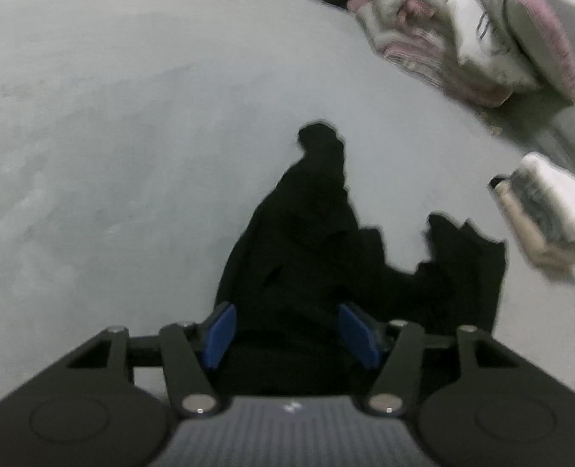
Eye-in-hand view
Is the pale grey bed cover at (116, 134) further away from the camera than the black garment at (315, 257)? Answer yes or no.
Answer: Yes.
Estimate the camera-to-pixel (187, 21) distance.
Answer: 48.1cm.
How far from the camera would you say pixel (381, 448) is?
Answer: 4.6cm.
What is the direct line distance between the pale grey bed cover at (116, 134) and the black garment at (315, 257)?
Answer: 21.7cm.
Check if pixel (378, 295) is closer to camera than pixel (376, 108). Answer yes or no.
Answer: Yes.
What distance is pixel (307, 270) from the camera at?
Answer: 20.6cm.
